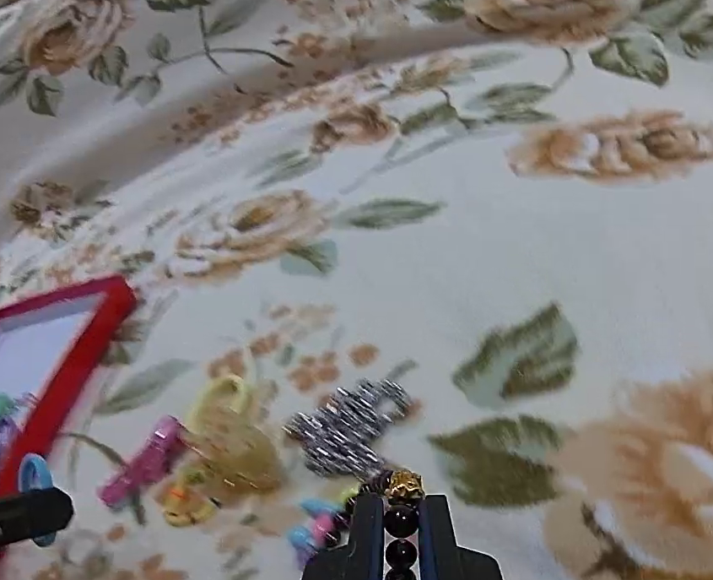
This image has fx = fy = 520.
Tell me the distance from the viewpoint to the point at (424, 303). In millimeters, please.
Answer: about 260 mm
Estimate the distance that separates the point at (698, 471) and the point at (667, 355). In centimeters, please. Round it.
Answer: about 6 cm
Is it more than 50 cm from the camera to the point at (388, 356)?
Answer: no
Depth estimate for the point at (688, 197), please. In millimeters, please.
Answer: about 257 mm
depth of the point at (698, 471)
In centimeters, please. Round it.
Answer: about 14 cm
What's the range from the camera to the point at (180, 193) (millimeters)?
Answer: about 517 mm
